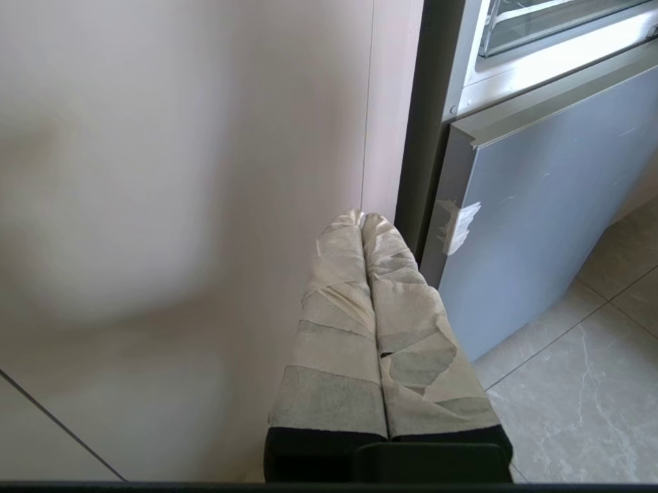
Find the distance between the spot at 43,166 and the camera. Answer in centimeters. About 35.1 centimeters from the camera.
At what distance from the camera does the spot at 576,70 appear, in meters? Approximately 0.679 meters.
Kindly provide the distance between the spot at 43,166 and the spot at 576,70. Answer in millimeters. Estimated: 707 millimeters.
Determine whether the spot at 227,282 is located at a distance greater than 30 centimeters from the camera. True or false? true
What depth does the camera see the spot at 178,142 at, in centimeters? That's 40.6 centimeters.
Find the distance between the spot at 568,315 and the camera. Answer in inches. 51.7 inches, roughly.
